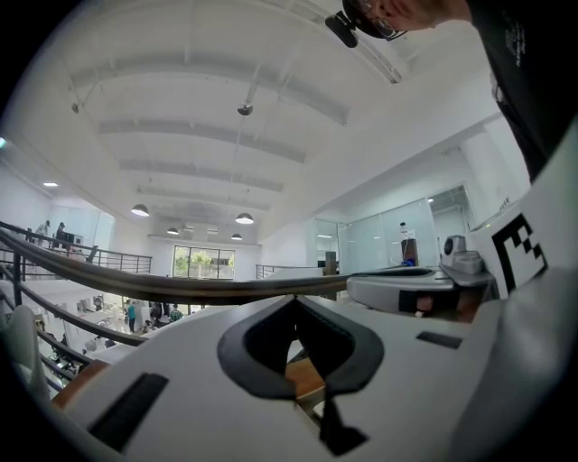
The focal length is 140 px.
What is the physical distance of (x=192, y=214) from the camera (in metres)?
5.59

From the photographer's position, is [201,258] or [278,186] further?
[201,258]

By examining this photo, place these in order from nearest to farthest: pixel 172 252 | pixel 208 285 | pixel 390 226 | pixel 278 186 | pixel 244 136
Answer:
pixel 208 285, pixel 244 136, pixel 390 226, pixel 278 186, pixel 172 252

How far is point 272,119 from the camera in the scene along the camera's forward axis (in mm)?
2303

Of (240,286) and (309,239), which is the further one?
(309,239)

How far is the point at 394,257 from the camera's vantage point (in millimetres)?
2986

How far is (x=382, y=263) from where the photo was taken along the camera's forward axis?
3273 millimetres

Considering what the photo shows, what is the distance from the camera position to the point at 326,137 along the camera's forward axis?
2741mm

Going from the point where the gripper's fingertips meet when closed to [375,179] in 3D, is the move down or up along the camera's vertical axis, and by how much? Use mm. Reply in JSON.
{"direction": "up", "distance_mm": 814}

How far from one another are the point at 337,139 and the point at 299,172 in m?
1.56

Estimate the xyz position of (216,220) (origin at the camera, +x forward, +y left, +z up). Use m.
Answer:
(6.145, 3.653, 0.478)

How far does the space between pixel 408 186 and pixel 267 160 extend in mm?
3485

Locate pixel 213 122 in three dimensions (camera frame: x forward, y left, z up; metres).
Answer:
(2.209, 1.648, 2.297)

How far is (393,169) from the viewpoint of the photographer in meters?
1.50

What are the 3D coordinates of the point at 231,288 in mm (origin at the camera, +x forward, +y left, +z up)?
(398, 192, -186)

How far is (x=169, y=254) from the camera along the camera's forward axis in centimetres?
535.5

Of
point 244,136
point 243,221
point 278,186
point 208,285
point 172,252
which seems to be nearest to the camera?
point 208,285

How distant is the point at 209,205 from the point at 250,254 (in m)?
3.08

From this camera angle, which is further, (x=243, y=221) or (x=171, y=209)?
(x=171, y=209)

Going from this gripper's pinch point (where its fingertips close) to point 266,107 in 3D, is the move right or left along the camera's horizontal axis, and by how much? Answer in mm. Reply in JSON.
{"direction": "left", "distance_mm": 470}

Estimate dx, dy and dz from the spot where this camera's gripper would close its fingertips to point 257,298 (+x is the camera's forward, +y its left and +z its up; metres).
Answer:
(0.322, 0.123, -0.179)

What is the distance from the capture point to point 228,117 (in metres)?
2.17

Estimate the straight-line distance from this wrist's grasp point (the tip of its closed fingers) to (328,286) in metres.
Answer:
0.53

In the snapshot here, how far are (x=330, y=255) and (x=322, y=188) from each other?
1415 mm

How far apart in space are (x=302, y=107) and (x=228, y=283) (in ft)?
9.82

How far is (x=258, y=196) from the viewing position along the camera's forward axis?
16.643 feet

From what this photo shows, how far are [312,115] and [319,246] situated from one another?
3.34 m
